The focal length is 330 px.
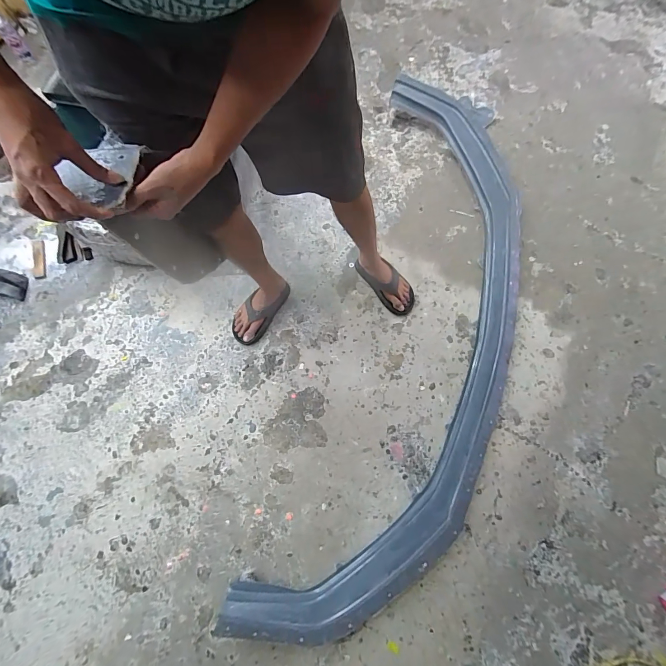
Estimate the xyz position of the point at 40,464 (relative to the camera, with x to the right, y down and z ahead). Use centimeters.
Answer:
(-92.9, 41.7, 105.2)

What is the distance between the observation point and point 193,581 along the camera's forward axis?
37.69 inches

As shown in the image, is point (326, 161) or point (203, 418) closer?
point (326, 161)

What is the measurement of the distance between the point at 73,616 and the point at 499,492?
1.30 metres

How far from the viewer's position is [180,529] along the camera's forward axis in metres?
0.99

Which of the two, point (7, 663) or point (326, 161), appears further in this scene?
point (7, 663)

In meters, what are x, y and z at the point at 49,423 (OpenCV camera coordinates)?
(-0.925, 0.295, 1.079)

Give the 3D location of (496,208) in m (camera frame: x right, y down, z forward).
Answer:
(0.623, -0.476, 1.263)

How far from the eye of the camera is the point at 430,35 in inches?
65.06

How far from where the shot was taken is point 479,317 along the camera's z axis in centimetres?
116.6

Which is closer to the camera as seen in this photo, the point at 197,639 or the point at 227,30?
the point at 227,30

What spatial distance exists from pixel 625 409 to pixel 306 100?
1.30 m

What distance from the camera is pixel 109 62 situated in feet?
1.39

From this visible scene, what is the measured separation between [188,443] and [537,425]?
1.12 meters

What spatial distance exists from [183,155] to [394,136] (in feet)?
4.09

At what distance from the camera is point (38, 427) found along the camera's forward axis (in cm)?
107.6

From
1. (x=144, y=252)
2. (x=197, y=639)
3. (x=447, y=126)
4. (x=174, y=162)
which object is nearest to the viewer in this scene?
(x=174, y=162)

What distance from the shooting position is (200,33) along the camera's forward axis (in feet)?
1.28

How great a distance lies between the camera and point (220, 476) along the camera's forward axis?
3.385 feet

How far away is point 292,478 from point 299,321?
0.51m

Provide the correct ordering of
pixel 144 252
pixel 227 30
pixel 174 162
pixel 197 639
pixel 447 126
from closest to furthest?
pixel 227 30, pixel 174 162, pixel 144 252, pixel 197 639, pixel 447 126

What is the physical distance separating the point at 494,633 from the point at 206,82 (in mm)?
1398

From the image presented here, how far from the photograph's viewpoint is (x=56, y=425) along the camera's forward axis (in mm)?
1079
